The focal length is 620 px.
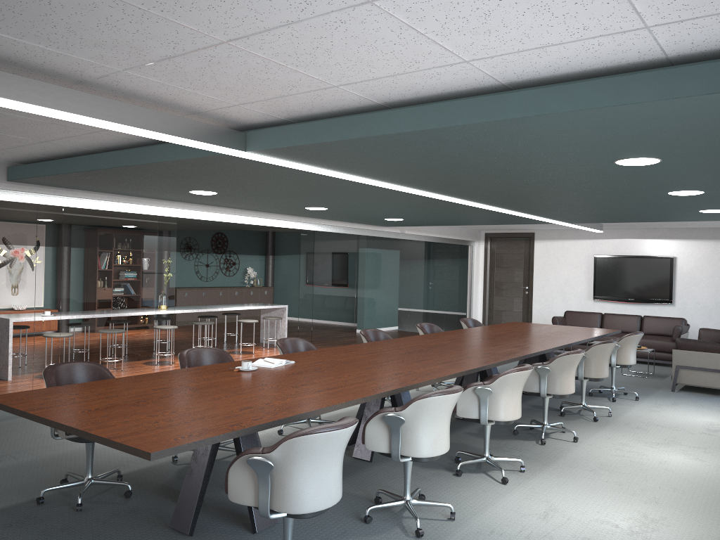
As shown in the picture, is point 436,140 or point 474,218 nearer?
point 436,140

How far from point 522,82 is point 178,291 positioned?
11.8 m

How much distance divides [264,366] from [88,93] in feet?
6.87

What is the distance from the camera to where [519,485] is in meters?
4.07

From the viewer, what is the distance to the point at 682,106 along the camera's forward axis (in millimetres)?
2332

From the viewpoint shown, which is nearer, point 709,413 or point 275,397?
point 275,397

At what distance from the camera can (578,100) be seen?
7.99ft

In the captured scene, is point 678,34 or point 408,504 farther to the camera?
point 408,504

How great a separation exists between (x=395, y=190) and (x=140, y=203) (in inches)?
110

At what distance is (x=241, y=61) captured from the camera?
2448mm

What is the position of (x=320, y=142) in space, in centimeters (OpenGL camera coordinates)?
(-20, 66, -321)

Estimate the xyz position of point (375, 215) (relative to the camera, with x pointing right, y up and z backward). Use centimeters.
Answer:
(20, 67, -770)

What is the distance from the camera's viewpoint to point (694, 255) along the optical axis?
1039 centimetres

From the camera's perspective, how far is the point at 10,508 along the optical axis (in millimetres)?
3468

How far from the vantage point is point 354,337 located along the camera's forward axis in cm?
944

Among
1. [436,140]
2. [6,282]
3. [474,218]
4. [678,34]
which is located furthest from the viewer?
[474,218]

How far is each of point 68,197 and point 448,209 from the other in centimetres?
376

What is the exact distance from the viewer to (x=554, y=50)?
2.23m

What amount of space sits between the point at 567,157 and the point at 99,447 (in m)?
3.83

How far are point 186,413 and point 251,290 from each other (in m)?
12.4

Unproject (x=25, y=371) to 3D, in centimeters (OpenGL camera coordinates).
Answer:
(-296, -90, -552)

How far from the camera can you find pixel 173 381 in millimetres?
3601

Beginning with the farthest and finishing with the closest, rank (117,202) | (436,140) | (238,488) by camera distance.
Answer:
(117,202) > (436,140) > (238,488)
